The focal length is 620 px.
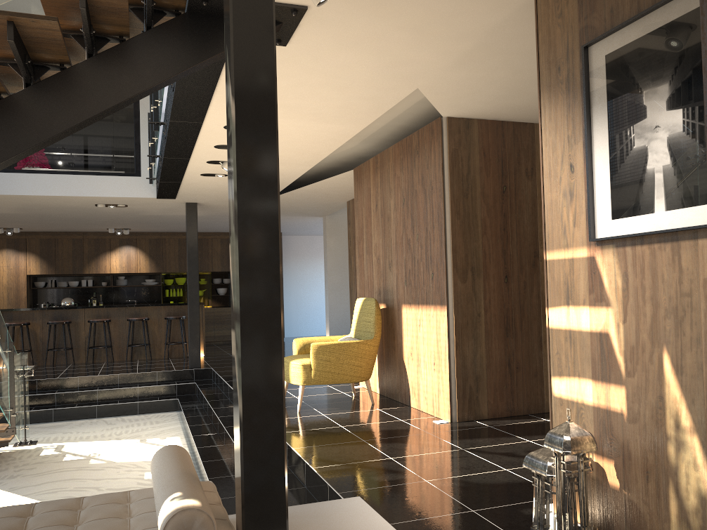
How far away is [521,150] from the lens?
5.76 metres

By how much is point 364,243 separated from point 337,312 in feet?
17.1

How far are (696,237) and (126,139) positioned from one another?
30712 millimetres

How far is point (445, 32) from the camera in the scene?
3.72m

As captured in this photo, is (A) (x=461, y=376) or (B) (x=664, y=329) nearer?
(B) (x=664, y=329)

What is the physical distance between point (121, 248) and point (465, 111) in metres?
11.0

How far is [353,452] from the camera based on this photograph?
4.52m

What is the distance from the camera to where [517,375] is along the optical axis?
222 inches

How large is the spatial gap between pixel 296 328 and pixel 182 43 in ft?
44.5

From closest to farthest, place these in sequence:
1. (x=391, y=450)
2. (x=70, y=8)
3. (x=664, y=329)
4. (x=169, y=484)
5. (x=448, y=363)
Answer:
1. (x=169, y=484)
2. (x=664, y=329)
3. (x=70, y=8)
4. (x=391, y=450)
5. (x=448, y=363)

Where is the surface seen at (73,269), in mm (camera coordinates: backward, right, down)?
(-14041, -6302, 112)

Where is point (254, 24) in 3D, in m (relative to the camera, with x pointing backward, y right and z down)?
(-2.45, -0.39, -0.94)

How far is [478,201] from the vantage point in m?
5.59

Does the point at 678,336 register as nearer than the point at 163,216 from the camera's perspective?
Yes

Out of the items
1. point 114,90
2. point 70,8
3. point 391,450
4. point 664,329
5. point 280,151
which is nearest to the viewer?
point 664,329

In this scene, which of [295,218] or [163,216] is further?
[295,218]

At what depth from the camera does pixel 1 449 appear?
23.6 ft

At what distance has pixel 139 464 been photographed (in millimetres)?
6388

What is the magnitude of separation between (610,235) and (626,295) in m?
0.28

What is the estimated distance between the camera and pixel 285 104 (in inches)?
198

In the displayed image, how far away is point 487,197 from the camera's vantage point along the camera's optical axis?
562 cm

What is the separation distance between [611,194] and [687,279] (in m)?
0.53

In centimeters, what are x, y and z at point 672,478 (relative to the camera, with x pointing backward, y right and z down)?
(-247, 127, 85)
